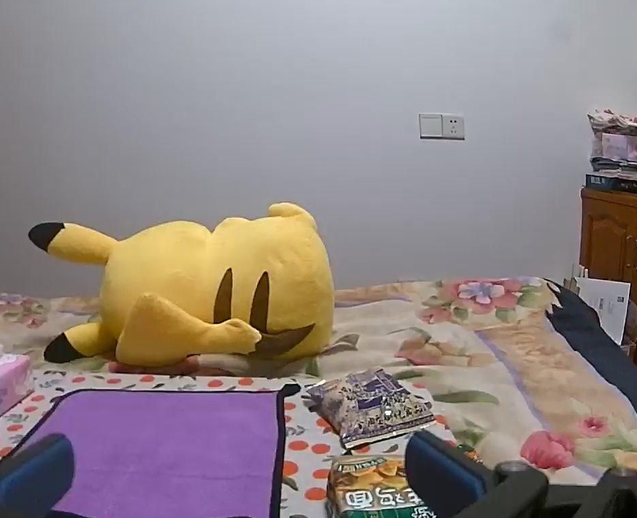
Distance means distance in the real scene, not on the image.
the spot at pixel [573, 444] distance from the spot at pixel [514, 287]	588 millimeters.
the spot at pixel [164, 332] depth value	685 millimeters.
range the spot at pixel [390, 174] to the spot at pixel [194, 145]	721 millimeters.
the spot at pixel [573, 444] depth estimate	525 millimeters.
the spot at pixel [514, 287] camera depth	1078 millimeters.
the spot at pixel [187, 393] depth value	622 millimeters.
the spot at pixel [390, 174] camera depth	1823 millimeters.
